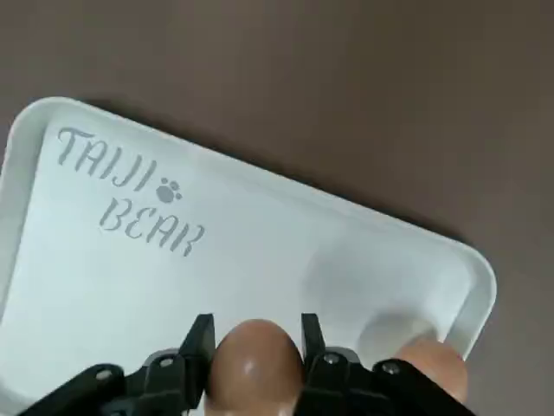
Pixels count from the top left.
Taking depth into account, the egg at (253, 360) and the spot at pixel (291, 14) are 18.5 centimeters apart.
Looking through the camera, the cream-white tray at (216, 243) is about 21.4 centimeters away.
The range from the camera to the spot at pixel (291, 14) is 19.4 centimeters.
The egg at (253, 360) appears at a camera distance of 12.2 centimeters.
